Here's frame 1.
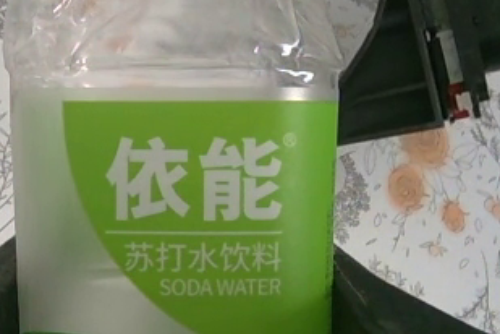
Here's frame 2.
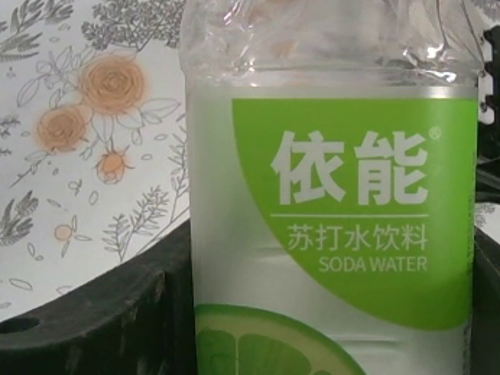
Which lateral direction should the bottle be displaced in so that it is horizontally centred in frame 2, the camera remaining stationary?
Left.
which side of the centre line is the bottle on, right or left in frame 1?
Left.
